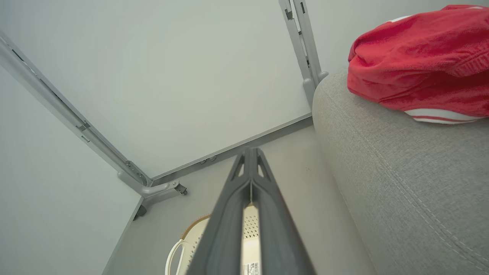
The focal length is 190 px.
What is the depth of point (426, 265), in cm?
17.5
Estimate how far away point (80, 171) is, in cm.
71.5
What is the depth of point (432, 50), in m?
0.179
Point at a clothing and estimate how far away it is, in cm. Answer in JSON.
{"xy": [416, 57], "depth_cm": 18.9}
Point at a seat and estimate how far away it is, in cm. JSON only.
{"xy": [401, 171], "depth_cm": 21.9}
